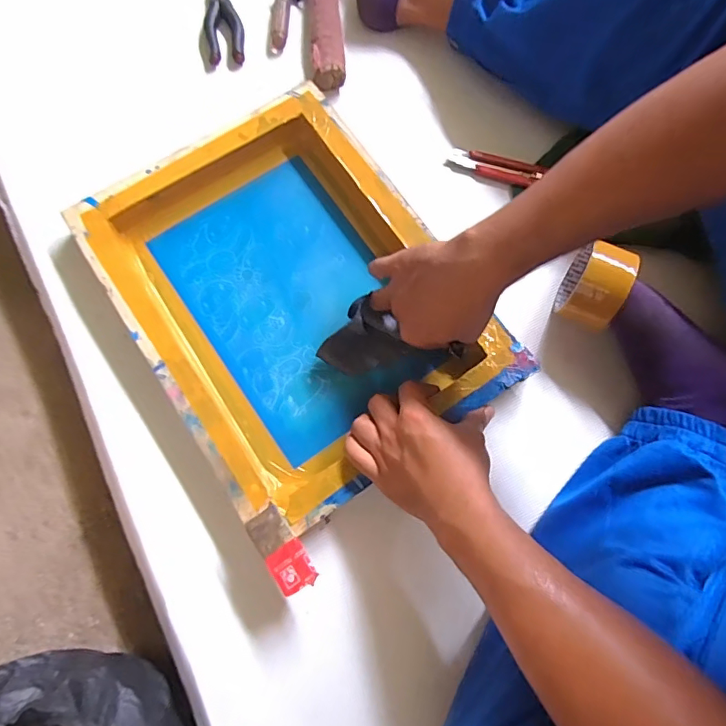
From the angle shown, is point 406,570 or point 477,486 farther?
point 406,570

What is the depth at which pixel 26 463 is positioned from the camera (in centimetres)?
53.9

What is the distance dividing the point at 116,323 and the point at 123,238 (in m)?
0.09

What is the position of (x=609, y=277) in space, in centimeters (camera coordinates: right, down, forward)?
(24.6, -8.5, 48.3)

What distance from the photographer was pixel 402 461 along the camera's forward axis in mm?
421

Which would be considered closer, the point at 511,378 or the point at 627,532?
the point at 627,532

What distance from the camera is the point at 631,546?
1.321ft

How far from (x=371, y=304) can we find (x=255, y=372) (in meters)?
0.14

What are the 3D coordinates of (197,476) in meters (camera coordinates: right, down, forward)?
(-0.164, 0.113, 0.482)

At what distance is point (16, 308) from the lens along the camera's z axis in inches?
22.65

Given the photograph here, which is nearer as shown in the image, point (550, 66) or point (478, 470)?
point (478, 470)

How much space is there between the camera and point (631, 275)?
0.48 metres

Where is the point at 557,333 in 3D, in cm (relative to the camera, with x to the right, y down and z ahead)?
(20.4, -3.1, 51.0)

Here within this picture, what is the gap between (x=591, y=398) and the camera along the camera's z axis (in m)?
0.50

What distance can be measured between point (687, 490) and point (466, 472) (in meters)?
0.20

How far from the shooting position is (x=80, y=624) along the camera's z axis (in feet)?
1.65

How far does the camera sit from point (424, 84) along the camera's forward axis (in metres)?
0.60

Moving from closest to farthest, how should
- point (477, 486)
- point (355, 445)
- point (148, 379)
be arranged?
1. point (477, 486)
2. point (355, 445)
3. point (148, 379)

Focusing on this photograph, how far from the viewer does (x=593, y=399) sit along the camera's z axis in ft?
1.65

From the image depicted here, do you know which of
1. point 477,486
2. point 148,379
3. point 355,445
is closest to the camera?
point 477,486

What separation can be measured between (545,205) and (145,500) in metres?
0.45

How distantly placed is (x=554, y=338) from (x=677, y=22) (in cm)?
30.4

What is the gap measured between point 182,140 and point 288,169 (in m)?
0.15
